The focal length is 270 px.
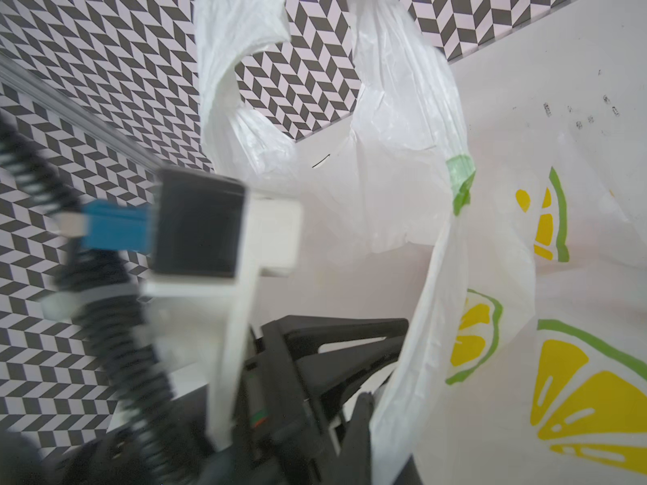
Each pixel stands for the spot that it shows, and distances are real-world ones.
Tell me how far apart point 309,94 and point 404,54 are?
1.449ft

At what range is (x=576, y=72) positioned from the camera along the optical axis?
27.6 centimetres

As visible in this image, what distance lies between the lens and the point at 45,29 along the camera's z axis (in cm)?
53.2

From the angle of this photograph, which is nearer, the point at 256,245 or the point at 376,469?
the point at 376,469

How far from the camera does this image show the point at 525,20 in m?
0.354

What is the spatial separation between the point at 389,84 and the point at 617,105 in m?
0.279

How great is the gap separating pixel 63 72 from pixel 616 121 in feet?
2.873

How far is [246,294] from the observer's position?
0.096 metres

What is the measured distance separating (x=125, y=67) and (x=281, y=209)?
64.9cm

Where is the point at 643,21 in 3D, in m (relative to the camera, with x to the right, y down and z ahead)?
(0.343, -0.225, 0.253)

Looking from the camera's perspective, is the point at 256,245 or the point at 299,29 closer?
the point at 256,245

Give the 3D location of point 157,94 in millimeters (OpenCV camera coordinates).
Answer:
(-324, -275, 598)

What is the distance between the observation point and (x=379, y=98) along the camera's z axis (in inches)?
5.85

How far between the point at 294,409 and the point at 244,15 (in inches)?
6.34

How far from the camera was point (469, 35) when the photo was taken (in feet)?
1.264

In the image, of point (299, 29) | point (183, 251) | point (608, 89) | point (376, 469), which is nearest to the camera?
point (376, 469)

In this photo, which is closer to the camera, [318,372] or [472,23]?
[318,372]

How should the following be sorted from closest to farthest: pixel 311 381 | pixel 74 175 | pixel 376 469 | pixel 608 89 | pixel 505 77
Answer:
pixel 376 469, pixel 311 381, pixel 608 89, pixel 505 77, pixel 74 175

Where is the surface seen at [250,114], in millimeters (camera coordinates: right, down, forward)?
(-39, -68, 162)

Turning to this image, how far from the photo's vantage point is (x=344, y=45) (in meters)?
0.440

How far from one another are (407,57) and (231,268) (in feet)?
0.383

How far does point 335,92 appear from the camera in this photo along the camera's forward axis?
0.509 metres

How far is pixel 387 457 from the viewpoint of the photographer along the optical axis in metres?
0.063
